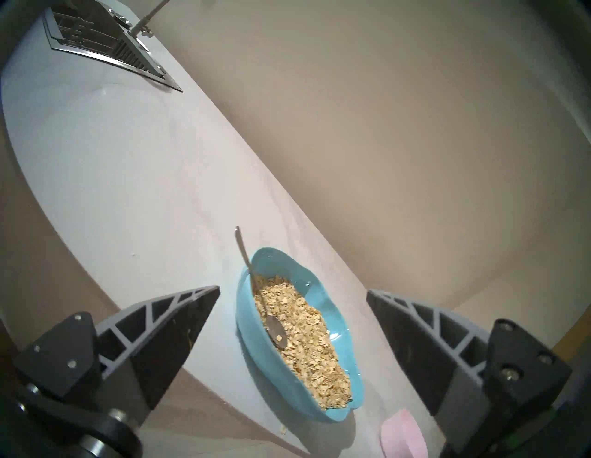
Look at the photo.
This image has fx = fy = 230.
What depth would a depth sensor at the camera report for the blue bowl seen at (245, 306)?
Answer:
About 218 mm.
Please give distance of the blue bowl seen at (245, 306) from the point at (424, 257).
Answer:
About 1262 mm.
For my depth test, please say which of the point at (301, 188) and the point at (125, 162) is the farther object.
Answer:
The point at (301, 188).
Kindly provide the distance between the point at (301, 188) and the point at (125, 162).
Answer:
About 908 mm.
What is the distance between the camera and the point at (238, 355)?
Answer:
About 223 mm.
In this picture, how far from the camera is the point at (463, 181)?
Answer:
About 1041 mm.
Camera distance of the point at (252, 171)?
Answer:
About 745 mm.
